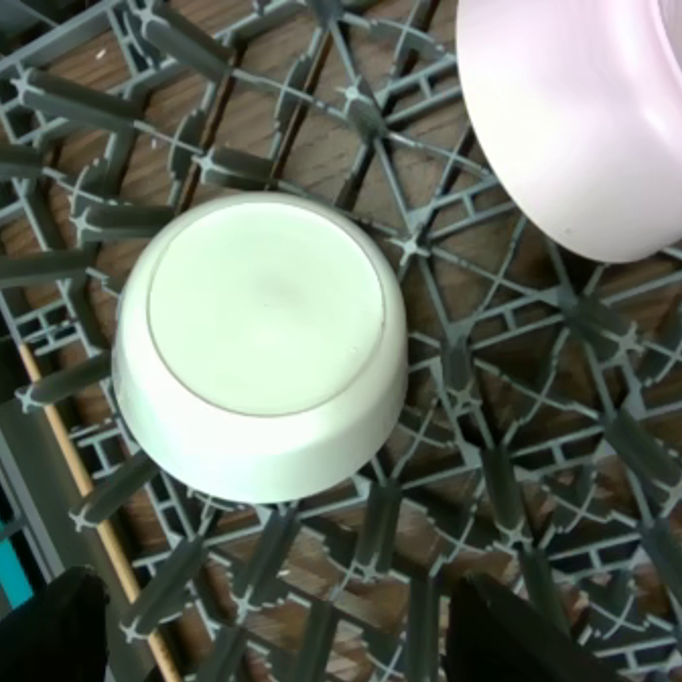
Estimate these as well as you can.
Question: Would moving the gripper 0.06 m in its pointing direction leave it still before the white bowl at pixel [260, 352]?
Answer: yes

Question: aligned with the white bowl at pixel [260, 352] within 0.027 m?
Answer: yes

